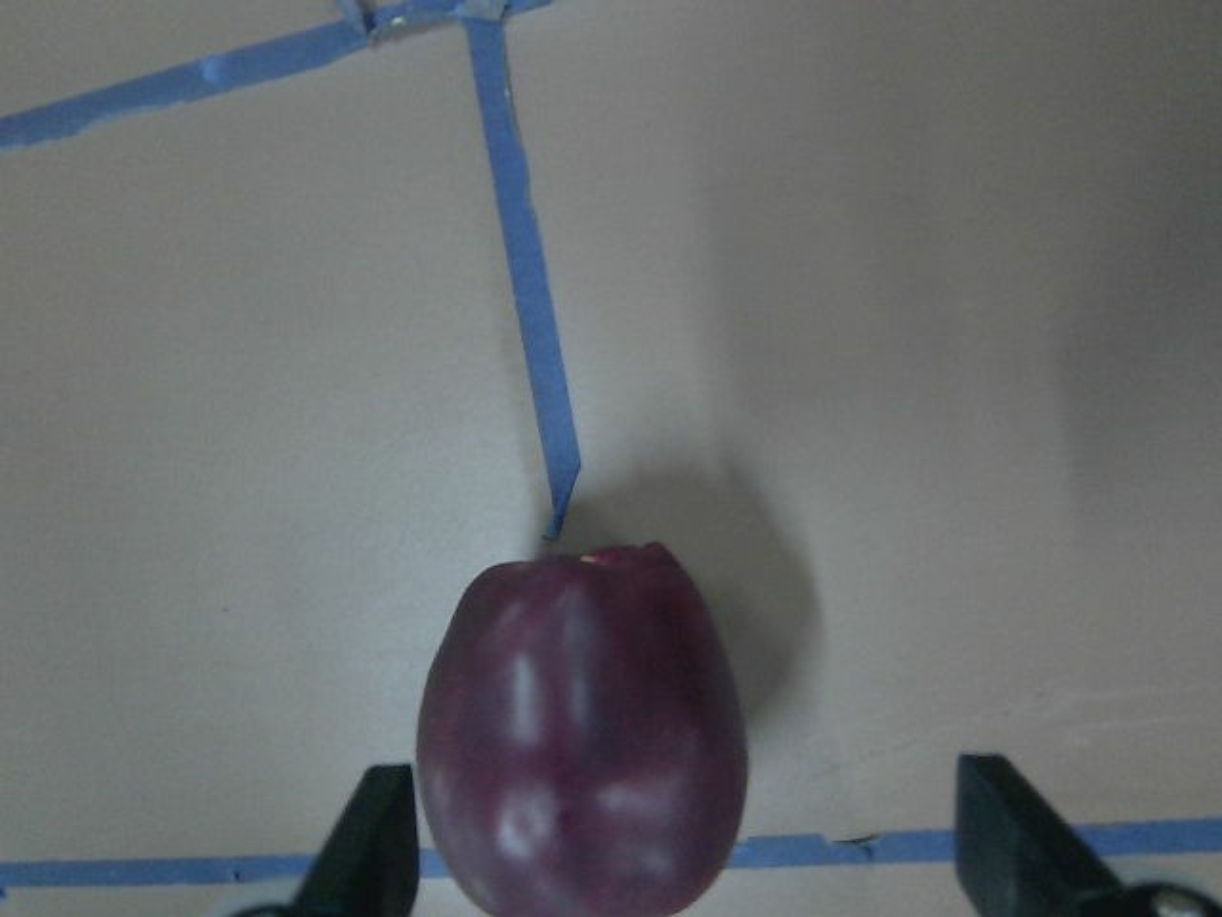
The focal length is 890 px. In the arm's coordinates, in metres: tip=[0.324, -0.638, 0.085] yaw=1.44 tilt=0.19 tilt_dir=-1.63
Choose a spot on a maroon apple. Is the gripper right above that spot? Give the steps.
Maroon apple: at (583, 740)
Going straight down, the gripper lands at: (703, 696)
Offset right in the picture ≈ -0.024 m
Offset up in the picture ≈ -0.006 m
Picture right, in the arm's axes = (cos(yaw), sin(yaw)) = (cos(1.44), sin(1.44)) = (0.130, 0.991)
Picture up, in the arm's axes = (-sin(yaw), cos(yaw)) = (-0.991, 0.130)
Move = offset right × picture right + offset up × picture up = -0.024 × (0.130, 0.991) + (-0.006) × (-0.991, 0.130) = (0.003, -0.025) m
New position = tip + move = (0.324, -0.638) + (0.003, -0.025) = (0.327, -0.663) m
Length of the move = √(0.003² + (-0.025)²) = 0.025 m
Lined up (within 0.02 m)? 0.025 ≥ 0.02, so no
